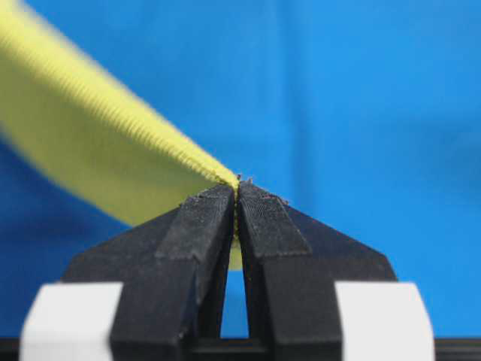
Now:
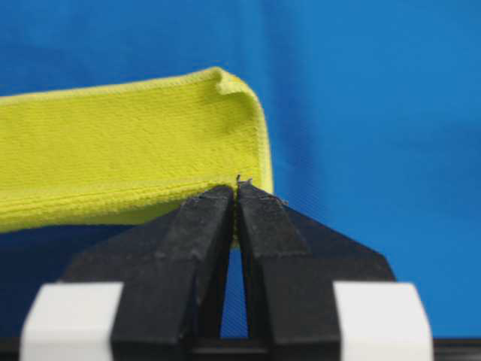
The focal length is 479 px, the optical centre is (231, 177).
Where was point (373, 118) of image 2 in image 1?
[346, 122]
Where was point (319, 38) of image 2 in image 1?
[317, 66]
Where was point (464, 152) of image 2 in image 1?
[402, 149]
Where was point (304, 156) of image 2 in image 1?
[300, 142]
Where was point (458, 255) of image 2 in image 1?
[389, 212]
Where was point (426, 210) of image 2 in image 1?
[373, 183]
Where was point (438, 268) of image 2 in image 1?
[376, 219]
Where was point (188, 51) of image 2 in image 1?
[230, 66]
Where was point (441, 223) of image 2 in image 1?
[381, 192]
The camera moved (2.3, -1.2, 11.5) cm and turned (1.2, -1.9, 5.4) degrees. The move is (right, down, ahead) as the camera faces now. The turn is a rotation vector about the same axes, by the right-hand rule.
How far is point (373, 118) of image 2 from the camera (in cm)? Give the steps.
Match in image 1: (346, 122)
Lens distortion: small
Corrected for the turn = (346, 122) rotated by (-1.2, 1.9, -5.4) degrees = (357, 120)
Shift in x = 357 − 373 = -16 px
Pixels from centre = 357 − 231 = 126 px
Depth = (focal length × move right − pixels from centre × move ahead) / shift = (479 × 2.3 − 126 × 11.5) / (-16) = (1101.7 − 1449) / (-16) = -347.3 / (-16) = 21.7 cm
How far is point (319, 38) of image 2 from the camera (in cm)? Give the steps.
Match in image 1: (317, 66)
Lens distortion: small
Corrected for the turn = (317, 66) rotated by (-1.2, 1.9, -5.4) degrees = (323, 68)
Shift in y = 68 − 38 = 30 px
Pixels from centre = 68 − 177 = -109 px
Depth = (focal length × move down − pixels from centre × move ahead) / shift = (479 × (-1.2) − (-109) × 11.5) / 30 = (-574.8 − (-1253.5)) / 30 = 678.7 / 30 = 22.6 cm
